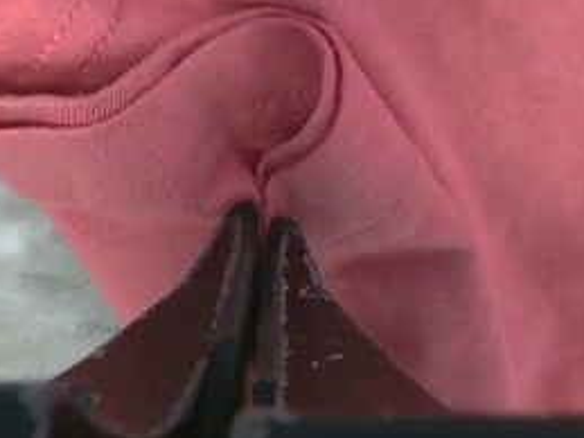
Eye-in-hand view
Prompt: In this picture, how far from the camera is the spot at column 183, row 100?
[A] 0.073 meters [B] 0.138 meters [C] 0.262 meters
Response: [B] 0.138 meters

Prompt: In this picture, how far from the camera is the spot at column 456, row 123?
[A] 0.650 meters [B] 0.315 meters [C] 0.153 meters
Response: [C] 0.153 meters

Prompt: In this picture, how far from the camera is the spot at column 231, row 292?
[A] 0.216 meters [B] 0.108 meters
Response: [B] 0.108 meters

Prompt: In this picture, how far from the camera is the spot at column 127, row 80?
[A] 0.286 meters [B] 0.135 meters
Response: [B] 0.135 meters

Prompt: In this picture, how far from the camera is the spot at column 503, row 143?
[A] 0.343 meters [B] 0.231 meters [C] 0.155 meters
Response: [C] 0.155 meters

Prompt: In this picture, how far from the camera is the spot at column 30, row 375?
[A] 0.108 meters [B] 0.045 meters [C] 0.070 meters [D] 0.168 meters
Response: [D] 0.168 meters

